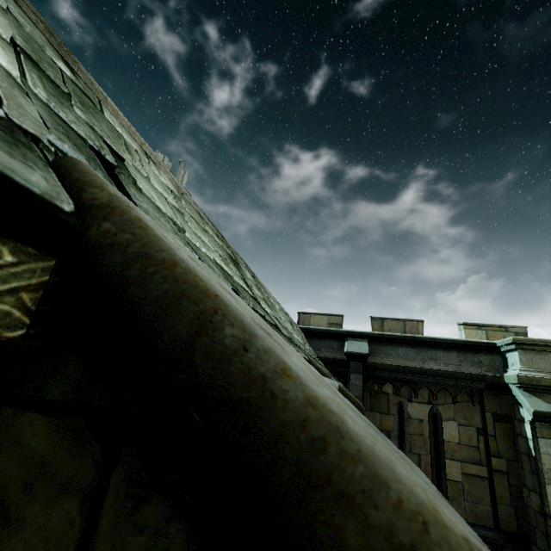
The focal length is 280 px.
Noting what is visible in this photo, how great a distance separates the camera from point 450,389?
8523 mm

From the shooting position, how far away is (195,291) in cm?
45

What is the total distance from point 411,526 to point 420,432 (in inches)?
402

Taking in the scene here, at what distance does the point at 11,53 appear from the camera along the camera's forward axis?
3.31 ft

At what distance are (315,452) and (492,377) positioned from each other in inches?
414

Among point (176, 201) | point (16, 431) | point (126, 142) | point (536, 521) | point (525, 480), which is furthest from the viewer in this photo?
point (525, 480)

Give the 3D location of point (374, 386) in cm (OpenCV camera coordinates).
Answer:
(326, 368, 910)

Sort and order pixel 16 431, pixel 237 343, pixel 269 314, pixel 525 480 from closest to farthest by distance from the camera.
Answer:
pixel 237 343 → pixel 16 431 → pixel 269 314 → pixel 525 480

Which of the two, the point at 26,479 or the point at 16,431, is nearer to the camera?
the point at 26,479

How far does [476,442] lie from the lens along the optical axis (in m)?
7.98

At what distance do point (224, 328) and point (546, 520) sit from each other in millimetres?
10170

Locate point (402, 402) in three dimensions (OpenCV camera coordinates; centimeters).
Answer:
(403, 403, 873)

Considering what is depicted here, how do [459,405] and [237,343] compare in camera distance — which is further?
[459,405]

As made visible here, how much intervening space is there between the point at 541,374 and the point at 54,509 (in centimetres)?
1029

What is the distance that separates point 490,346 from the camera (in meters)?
8.53

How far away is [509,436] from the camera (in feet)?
25.7

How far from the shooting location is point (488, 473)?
7.68 metres

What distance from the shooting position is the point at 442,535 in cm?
29

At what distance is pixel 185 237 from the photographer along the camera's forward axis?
1.66 metres

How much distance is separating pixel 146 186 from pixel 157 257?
1352mm

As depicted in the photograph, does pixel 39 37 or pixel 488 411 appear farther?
pixel 488 411

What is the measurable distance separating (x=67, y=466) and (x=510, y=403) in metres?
10.6

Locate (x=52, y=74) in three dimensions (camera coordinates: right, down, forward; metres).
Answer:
(-0.99, -0.90, 1.23)
